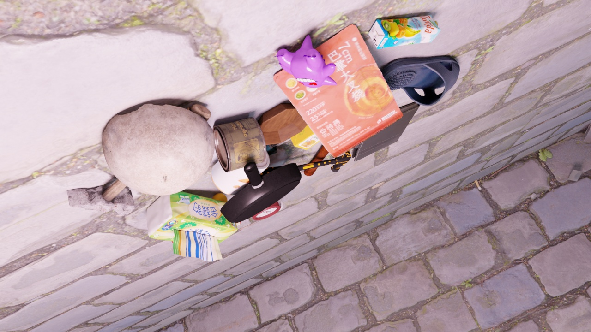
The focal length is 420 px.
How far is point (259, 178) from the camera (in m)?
1.046
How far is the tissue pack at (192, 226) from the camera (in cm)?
99.4
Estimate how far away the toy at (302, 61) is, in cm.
67.3
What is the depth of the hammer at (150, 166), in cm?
75.4
